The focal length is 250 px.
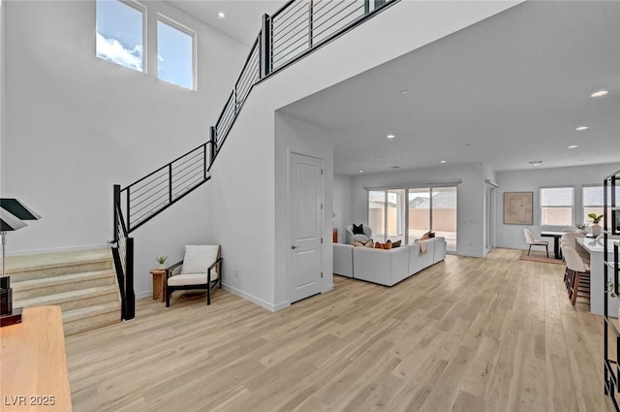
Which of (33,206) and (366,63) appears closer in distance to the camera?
(366,63)

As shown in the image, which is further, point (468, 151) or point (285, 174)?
point (468, 151)

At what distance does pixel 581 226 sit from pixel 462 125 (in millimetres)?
5683

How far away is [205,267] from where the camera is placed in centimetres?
461

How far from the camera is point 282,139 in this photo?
3855 mm

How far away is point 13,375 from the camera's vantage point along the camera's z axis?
1179 millimetres

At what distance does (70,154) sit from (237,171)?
2802mm

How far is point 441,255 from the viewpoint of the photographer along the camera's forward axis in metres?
7.10

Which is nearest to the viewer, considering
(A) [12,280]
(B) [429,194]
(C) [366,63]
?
(C) [366,63]

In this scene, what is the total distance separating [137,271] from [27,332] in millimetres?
3263

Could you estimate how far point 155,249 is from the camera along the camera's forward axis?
4781 mm

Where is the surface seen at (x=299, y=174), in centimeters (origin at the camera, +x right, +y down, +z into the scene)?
(-17, -53, 418)

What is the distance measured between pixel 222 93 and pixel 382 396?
22.3ft

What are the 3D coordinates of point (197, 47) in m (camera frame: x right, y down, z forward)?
(-2.70, -3.80, 6.06)

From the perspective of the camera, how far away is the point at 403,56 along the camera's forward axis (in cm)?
235

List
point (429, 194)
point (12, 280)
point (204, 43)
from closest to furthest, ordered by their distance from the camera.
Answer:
1. point (12, 280)
2. point (204, 43)
3. point (429, 194)

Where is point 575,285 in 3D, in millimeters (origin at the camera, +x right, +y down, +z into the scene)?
(4257, 1272, 4062)

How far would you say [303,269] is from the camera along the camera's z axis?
4215 millimetres

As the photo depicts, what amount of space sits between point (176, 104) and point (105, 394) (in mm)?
5243

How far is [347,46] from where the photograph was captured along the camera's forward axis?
9.10 feet

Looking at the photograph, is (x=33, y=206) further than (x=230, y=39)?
No

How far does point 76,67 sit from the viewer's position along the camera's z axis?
14.4 ft

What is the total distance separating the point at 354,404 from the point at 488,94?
370 cm
